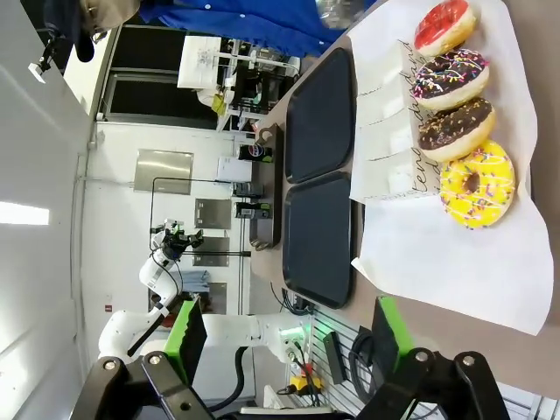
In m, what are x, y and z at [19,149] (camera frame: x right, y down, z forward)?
(-2.449, -0.629, 2.198)

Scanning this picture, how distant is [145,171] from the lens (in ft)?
13.48

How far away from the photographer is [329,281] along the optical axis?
62.8cm

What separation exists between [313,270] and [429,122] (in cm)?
45.5

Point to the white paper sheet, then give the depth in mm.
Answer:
(437, 262), 337 mm

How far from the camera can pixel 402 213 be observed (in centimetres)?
41.6

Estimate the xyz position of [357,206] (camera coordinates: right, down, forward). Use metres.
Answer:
(0.136, -0.018, 0.549)

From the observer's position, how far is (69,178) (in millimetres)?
3341

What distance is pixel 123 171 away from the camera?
13.191ft

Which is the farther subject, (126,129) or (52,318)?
(126,129)

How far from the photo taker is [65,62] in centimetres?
340.1

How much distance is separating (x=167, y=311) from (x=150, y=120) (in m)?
3.77

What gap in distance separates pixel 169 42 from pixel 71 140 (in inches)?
85.79

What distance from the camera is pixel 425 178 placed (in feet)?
1.11

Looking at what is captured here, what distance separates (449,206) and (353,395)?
2.197ft

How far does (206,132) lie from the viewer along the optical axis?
4352 millimetres

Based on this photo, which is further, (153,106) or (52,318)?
(153,106)

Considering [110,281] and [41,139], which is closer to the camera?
[41,139]
